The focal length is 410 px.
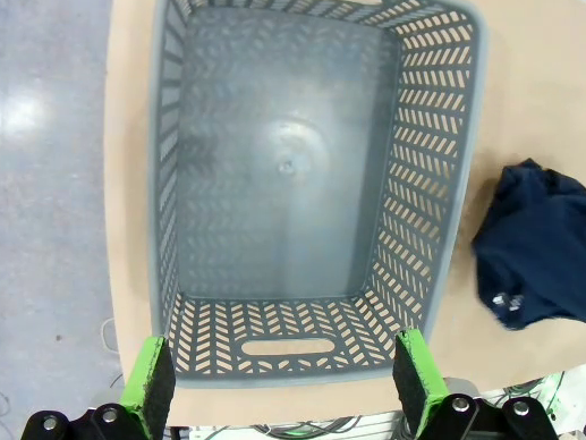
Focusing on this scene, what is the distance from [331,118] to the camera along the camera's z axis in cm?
37.2

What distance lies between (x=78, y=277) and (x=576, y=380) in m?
1.524

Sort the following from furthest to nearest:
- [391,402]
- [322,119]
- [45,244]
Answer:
[45,244], [391,402], [322,119]

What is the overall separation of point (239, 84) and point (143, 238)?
0.171 meters

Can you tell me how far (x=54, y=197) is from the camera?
3.805 feet

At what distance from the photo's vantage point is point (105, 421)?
8.8cm

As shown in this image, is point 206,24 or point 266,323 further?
point 266,323

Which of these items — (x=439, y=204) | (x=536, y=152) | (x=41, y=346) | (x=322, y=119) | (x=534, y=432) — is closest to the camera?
(x=534, y=432)

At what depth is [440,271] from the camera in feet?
1.008

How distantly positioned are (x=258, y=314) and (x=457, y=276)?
0.811 feet

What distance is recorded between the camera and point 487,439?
86mm

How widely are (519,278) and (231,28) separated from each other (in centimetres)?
37.1

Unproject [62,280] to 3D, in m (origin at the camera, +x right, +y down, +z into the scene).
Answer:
(-0.792, 0.204, 1.249)

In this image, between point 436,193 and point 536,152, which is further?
point 536,152

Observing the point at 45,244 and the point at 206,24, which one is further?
the point at 45,244

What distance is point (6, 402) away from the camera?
1.332 metres

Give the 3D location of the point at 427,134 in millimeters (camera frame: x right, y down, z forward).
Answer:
(112, -72, 325)

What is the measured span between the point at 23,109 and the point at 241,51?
1.086 meters

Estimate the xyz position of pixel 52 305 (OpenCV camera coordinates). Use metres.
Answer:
(-0.856, 0.298, 1.266)

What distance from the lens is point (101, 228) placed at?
48.34 inches

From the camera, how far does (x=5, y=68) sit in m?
0.994

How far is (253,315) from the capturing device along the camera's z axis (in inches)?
15.43

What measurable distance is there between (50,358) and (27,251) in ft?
1.466
